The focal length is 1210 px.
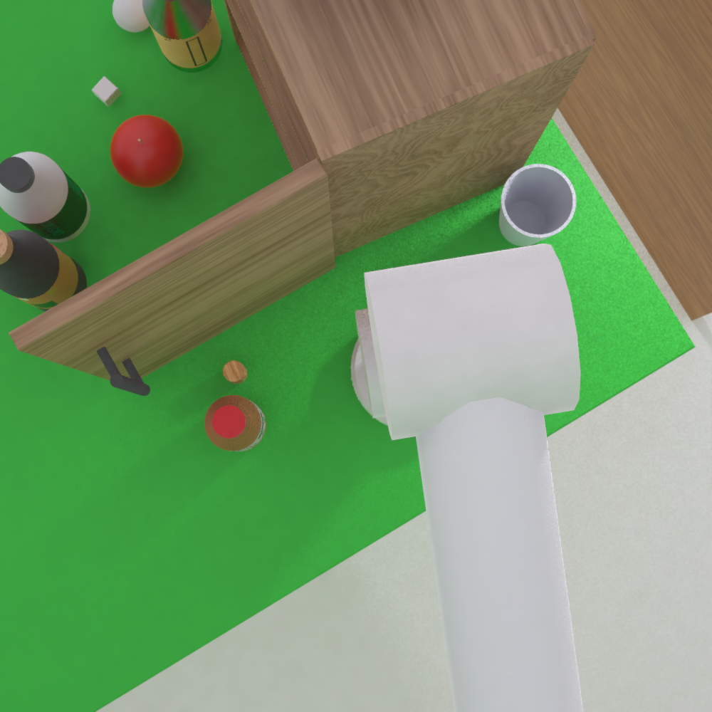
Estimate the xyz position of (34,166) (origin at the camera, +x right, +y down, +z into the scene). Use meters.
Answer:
(-0.292, -0.172, 1.094)

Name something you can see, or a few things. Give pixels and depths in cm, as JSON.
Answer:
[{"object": "bottle", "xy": [43, 196], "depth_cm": 110.2}, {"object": "cup", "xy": [535, 204], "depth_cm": 123.0}]

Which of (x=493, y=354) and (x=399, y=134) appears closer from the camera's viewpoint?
(x=493, y=354)

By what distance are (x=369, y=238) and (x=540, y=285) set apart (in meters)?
0.592

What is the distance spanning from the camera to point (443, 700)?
191.9cm

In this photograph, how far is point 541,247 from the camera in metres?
0.651

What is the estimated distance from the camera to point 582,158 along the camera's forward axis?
199.6 cm

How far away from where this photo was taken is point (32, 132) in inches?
48.81

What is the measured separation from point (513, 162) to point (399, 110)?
33.2 centimetres

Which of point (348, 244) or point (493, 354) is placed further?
point (348, 244)

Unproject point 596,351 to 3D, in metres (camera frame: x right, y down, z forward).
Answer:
(0.244, -0.005, 1.222)

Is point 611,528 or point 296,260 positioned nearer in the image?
point 296,260

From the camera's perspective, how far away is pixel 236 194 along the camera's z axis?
4.052 ft

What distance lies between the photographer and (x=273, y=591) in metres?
1.200

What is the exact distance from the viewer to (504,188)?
3.709ft

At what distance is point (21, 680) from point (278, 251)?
1.733 ft

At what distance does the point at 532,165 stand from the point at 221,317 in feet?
1.067

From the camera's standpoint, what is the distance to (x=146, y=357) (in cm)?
111.7
